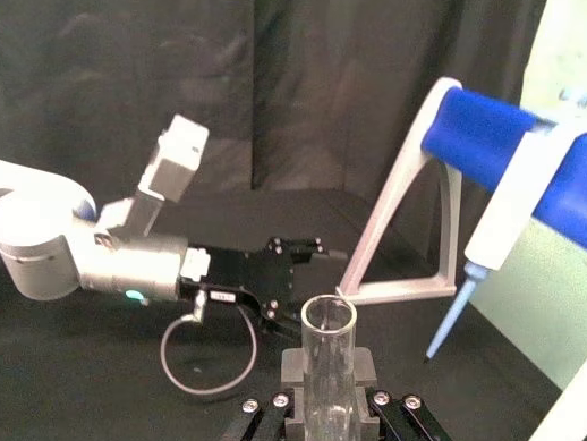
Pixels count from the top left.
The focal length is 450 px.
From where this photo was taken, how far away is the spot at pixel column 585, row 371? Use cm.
I'd estimate 27.6 cm.
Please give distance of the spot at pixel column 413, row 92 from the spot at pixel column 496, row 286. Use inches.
Roughly 17.5 in.
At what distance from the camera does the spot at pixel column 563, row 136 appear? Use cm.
Its depth is about 30.4 cm.
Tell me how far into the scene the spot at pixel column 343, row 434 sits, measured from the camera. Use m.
It's 0.142 m away.
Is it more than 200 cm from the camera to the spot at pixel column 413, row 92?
No.
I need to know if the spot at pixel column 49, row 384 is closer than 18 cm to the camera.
No.
